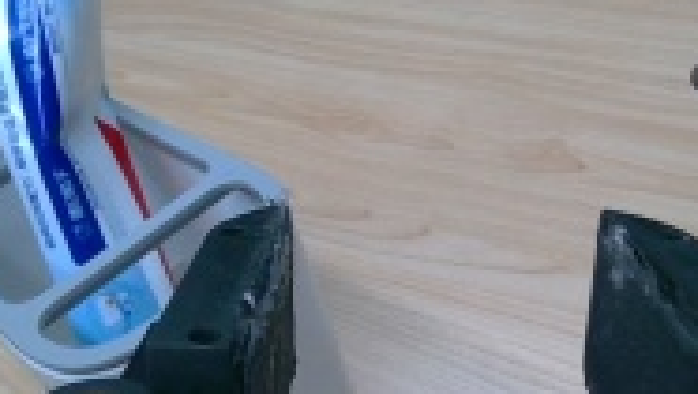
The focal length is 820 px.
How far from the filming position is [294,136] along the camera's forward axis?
0.45m

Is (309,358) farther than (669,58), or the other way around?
(669,58)

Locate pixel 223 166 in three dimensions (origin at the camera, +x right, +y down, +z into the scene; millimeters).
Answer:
(-36, -8, 235)

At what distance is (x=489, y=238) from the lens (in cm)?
34.9

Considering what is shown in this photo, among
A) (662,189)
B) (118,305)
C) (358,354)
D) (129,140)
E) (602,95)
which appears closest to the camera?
(118,305)

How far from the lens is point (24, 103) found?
0.768 ft

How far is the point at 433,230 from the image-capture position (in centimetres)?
36.1

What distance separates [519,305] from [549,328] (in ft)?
0.06

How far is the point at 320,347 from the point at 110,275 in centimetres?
6.4

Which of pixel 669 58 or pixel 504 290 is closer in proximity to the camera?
pixel 504 290

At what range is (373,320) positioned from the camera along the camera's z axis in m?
0.33

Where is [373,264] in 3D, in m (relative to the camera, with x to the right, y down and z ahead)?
(0.011, 0.030, 0.354)

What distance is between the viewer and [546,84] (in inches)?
16.69

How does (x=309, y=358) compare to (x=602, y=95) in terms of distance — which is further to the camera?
(x=602, y=95)

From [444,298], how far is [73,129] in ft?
0.52

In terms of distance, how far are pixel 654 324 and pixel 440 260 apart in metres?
0.26

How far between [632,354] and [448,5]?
0.45 metres

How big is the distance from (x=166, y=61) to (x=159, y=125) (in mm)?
303

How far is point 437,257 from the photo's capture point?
348 mm

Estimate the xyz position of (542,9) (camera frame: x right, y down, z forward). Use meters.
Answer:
(0.114, -0.110, 0.484)

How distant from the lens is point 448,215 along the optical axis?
36.6cm

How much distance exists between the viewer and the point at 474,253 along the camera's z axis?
1.127 feet

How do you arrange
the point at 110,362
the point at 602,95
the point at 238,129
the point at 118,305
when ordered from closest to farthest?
the point at 110,362
the point at 118,305
the point at 602,95
the point at 238,129
